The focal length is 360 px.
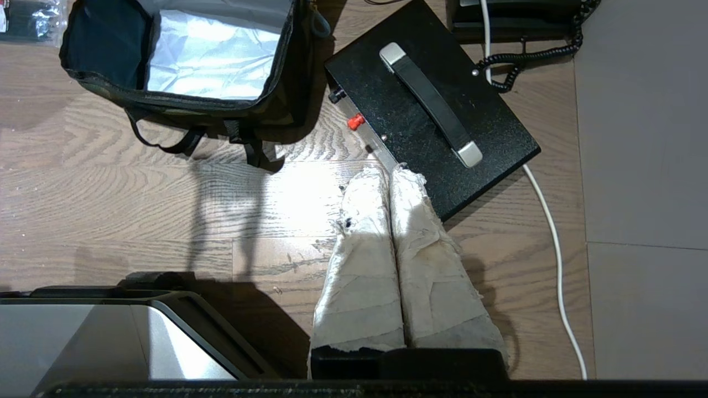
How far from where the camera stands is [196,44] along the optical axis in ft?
2.09

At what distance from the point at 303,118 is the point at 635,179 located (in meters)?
0.50

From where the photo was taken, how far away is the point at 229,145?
24.86 inches

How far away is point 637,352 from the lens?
0.48m

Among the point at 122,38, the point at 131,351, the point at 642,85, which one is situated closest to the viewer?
the point at 131,351

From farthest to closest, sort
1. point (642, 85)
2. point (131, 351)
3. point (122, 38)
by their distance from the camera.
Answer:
1. point (122, 38)
2. point (642, 85)
3. point (131, 351)

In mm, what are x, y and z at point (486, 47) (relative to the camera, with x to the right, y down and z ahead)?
(211, -252, 572)

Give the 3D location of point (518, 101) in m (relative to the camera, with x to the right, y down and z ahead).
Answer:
(0.277, -0.174, 0.604)

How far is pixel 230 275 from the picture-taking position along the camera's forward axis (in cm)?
61.4

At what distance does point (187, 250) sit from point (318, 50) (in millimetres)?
422

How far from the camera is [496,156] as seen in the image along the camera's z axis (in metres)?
0.46

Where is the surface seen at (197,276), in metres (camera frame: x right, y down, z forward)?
(-0.274, 0.126, 0.616)

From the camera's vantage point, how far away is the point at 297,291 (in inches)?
23.87

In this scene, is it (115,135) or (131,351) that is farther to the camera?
(115,135)

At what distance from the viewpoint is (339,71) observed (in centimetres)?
48.1

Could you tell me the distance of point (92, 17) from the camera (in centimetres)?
51.0

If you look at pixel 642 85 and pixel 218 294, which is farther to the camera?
pixel 218 294

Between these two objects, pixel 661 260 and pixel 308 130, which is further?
pixel 308 130

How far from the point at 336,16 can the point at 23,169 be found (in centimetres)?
63.1

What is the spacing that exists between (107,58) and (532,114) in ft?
2.27

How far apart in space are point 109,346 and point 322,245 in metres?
0.32

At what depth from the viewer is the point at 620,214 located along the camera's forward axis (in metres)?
0.50

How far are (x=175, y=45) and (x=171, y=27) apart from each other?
3.4 cm
